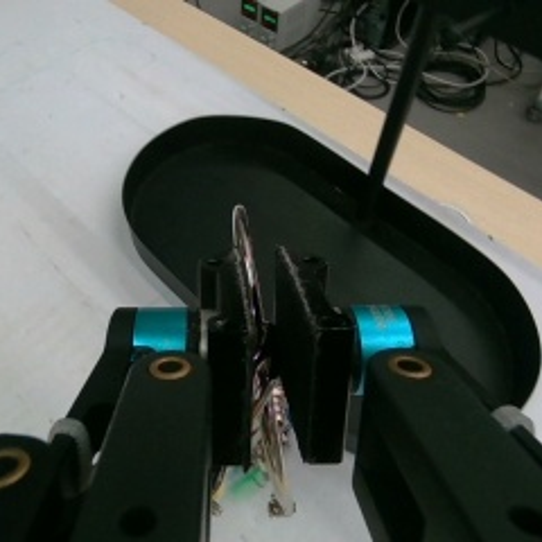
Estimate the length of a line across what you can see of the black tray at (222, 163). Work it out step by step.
Actual size ≈ 27.6 cm
Opposite edges: (127, 180), (524, 304)
Size in pixels = sqrt((524 - 127)^2 + (304 - 180)^2) = 416 px
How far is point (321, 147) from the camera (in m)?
0.367
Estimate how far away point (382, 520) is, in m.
0.069
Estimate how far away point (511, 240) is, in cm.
37.3
